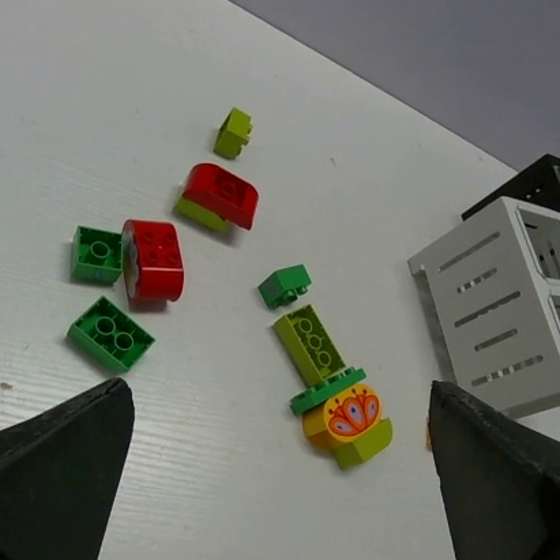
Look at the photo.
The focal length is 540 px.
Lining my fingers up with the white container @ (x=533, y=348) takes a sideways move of 212 millimeters right.
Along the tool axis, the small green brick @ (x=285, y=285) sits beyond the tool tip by 231 millimeters.
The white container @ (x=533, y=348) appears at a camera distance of 471 millimeters.
